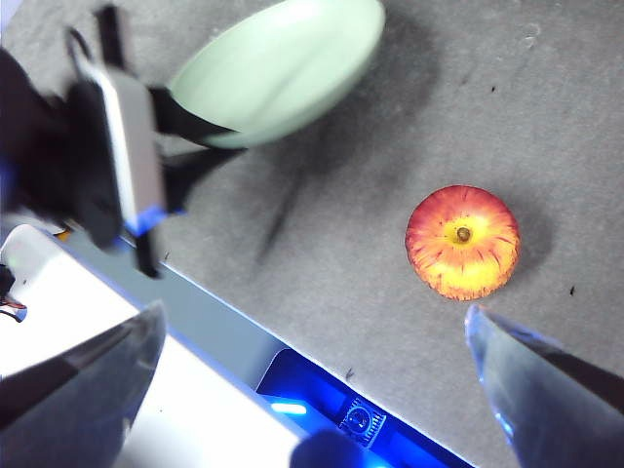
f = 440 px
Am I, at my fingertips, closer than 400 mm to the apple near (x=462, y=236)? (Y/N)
Y
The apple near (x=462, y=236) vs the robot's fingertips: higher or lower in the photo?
higher
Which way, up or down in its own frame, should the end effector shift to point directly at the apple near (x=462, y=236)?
down
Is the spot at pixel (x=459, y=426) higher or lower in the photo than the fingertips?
lower
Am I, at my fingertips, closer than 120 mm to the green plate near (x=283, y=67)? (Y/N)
N
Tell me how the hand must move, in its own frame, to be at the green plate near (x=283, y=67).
left 29 mm, up 68 mm, forward 272 mm
